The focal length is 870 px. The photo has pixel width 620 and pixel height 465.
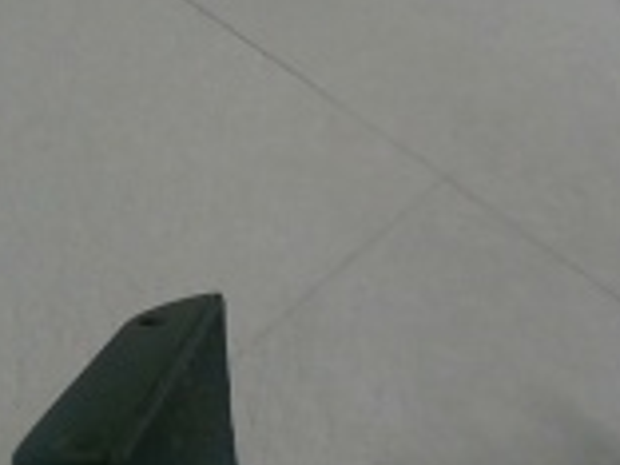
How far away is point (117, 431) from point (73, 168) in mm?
109

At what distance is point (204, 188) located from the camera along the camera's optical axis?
165 millimetres

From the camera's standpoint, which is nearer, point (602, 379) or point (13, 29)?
point (602, 379)

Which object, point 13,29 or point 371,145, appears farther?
point 13,29

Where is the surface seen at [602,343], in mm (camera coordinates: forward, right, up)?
(135, 47, -18)

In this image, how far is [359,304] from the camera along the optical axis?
0.146 metres

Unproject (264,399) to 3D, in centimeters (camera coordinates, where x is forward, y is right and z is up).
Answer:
(13.8, -0.7, -2.7)

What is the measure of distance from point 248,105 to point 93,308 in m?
0.051

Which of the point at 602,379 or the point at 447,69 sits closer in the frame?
the point at 602,379

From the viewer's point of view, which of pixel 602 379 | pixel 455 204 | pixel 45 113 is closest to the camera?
pixel 602 379

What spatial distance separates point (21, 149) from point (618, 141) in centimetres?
11.4

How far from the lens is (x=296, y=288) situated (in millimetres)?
149

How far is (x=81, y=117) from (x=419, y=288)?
0.257 ft

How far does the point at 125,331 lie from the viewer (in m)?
0.090

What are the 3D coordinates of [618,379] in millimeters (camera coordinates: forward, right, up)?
(131, 49, -23)

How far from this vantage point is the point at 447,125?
6.56 inches

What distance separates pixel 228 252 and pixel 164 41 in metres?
0.058

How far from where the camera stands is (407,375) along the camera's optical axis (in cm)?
13.7

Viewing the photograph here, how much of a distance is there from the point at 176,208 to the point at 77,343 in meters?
0.031

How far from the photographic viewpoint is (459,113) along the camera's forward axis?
16.8cm

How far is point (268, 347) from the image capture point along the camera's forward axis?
5.63 inches

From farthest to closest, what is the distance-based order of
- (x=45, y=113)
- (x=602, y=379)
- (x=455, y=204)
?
(x=45, y=113) > (x=455, y=204) > (x=602, y=379)

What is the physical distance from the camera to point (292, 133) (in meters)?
0.170
